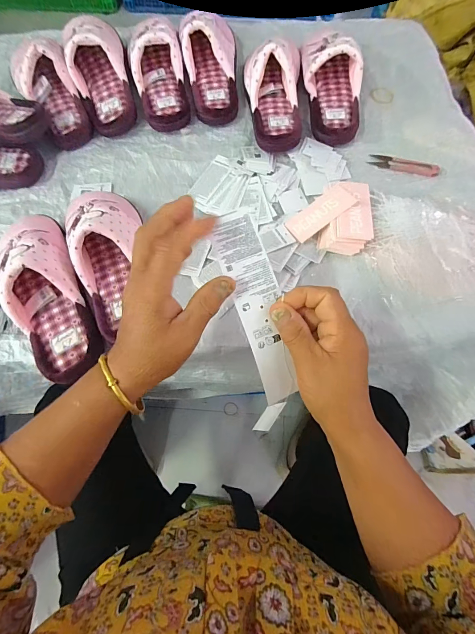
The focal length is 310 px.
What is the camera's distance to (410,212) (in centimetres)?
40.8

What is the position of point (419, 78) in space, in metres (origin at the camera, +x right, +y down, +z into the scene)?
(0.315, -0.411, 0.536)

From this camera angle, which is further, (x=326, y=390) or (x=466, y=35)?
(x=466, y=35)

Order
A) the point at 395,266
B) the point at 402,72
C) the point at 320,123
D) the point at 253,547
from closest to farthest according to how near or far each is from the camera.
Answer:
the point at 253,547
the point at 395,266
the point at 320,123
the point at 402,72

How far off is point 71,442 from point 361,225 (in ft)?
1.355

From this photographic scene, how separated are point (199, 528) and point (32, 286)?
0.374m

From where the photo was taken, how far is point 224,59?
1.695 ft

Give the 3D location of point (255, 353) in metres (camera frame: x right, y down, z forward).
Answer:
(0.016, 0.033, 0.282)

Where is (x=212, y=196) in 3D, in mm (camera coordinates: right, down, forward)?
(-39, -185, 475)

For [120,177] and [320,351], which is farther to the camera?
[120,177]

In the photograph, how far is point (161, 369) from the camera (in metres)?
0.255

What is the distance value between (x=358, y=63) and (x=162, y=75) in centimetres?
31.9

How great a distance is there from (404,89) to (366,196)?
0.855 feet

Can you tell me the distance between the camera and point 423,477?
83.1 cm

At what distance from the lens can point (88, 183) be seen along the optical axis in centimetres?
49.5

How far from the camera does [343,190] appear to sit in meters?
0.440

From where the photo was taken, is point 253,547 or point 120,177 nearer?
point 253,547

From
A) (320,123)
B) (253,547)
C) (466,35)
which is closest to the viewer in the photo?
(253,547)

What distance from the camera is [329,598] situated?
0.239m

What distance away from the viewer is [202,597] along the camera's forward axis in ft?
0.754

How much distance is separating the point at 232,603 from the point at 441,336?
37.3cm

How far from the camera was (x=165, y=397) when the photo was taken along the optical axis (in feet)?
2.246

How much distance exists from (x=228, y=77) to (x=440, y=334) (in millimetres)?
531
